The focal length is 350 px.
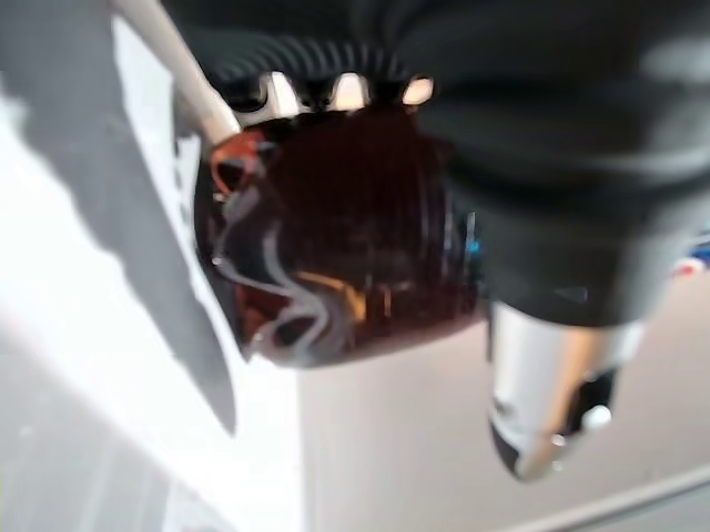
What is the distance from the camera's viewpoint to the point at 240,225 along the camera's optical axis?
4.45 inches

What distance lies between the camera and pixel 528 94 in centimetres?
5.0

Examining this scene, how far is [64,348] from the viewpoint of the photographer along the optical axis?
64 mm

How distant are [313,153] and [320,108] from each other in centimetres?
1.5

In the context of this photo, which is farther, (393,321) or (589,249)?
(393,321)

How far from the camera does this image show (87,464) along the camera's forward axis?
0.067m

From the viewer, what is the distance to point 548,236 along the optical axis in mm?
62

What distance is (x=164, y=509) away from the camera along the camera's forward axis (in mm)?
91

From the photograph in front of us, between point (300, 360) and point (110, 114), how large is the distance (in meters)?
0.091

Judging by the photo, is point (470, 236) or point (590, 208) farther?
point (470, 236)

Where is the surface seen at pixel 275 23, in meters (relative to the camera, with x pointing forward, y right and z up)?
(0.066, -0.016, 0.050)

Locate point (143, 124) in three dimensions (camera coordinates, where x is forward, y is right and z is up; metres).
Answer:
(0.096, -0.061, 0.045)

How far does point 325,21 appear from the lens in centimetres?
6.4

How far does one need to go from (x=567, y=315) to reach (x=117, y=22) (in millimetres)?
129

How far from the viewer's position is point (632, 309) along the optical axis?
6.7cm

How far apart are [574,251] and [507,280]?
0.015 metres

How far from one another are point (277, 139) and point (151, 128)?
3.5cm

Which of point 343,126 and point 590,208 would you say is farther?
point 343,126

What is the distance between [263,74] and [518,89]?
60mm

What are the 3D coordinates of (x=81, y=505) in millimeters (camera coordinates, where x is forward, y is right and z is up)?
(64, -52, -41)

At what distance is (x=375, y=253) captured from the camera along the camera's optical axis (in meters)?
0.109
